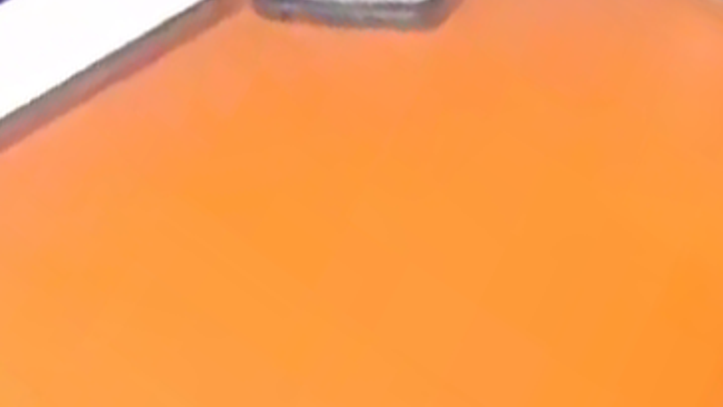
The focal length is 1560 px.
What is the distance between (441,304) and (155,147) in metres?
0.142

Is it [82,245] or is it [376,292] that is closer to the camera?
[82,245]

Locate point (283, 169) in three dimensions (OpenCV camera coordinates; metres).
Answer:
(-0.031, -0.014, 0.626)

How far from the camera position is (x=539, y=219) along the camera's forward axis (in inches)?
26.06

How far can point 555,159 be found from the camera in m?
0.663

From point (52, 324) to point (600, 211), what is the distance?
0.766ft

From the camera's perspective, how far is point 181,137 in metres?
0.600

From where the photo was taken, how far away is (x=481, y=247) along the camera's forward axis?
66.0 centimetres

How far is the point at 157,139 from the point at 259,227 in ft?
0.189

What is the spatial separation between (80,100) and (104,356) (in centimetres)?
9.9

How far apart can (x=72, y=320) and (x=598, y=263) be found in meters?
0.221

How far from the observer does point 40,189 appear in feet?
1.862

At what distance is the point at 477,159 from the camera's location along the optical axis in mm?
658

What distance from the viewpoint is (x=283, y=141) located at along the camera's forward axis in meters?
0.624

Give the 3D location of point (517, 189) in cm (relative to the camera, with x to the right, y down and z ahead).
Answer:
(6.6, -0.6, 66.0)

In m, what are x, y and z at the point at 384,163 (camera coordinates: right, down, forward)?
(0.010, -0.016, 0.646)

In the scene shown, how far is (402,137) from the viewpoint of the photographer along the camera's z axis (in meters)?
0.647

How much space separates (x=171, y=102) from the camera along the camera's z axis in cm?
59.5

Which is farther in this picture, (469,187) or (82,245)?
(469,187)

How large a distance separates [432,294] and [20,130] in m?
0.188

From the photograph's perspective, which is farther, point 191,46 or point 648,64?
point 648,64
